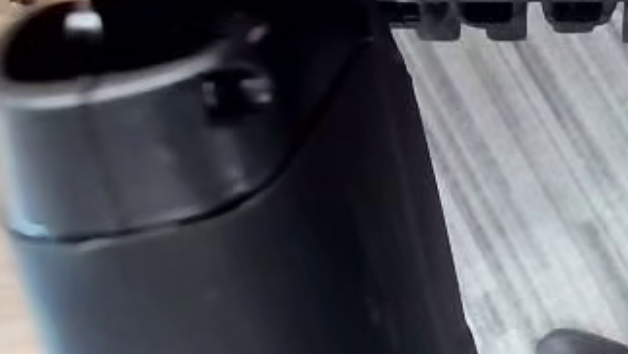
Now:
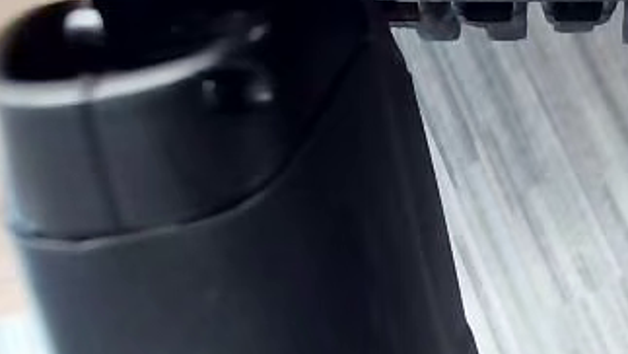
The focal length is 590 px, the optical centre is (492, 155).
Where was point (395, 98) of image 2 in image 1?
on the gripper
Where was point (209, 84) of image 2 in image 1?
on the gripper
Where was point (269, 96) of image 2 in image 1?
on the gripper
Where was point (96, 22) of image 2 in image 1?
on the gripper
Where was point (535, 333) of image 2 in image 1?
out of view
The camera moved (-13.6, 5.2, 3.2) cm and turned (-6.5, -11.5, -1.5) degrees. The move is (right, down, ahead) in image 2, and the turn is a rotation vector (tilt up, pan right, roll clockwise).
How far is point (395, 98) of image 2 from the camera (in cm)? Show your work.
Same point in image 1: it moves with the camera, so can't triangulate
Depth by eye ≈ 6.4 cm
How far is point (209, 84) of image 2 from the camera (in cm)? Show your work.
Same point in image 1: it moves with the camera, so can't triangulate
Depth by eye ≈ 4.8 cm
